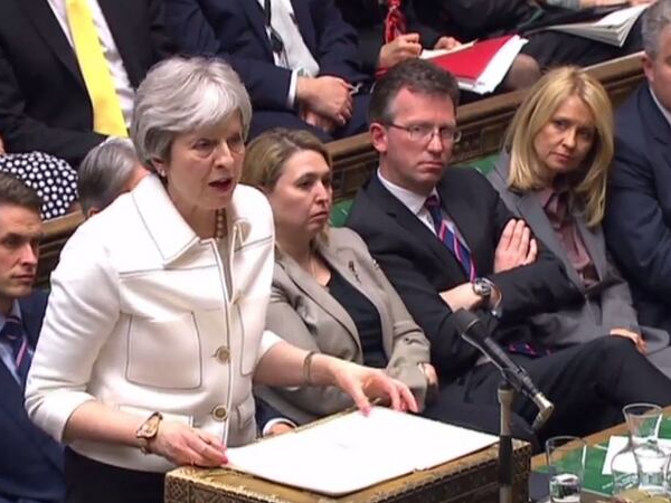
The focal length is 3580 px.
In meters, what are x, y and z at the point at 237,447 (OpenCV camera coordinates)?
(-0.15, 0.31, 5.65)

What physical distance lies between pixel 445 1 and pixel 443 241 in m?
2.86

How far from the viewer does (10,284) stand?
7.13 m

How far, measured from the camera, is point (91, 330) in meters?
5.57

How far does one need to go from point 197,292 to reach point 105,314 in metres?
0.19

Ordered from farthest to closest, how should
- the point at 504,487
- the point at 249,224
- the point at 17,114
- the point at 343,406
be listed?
the point at 17,114 → the point at 343,406 → the point at 249,224 → the point at 504,487

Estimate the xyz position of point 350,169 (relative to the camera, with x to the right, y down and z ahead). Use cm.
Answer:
(4, -21, 928)

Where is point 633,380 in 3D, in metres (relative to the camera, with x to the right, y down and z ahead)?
(0.68, 0.29, 8.15)

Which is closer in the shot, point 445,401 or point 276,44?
point 445,401

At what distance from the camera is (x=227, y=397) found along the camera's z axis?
5.85 meters

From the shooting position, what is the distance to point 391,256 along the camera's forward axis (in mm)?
8249

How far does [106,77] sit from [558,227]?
1.21 meters

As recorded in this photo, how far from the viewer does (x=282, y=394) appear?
731 cm

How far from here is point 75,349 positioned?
557 cm

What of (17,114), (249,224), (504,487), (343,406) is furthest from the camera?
(17,114)

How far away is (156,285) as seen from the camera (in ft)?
18.5

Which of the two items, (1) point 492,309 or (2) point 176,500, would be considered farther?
(1) point 492,309

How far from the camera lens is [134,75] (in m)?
9.28

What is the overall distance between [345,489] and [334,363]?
88 centimetres

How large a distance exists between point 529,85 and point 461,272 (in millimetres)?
2164

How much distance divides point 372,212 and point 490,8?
3.12 metres

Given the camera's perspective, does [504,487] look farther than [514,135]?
No

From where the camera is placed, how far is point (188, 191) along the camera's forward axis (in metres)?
5.68
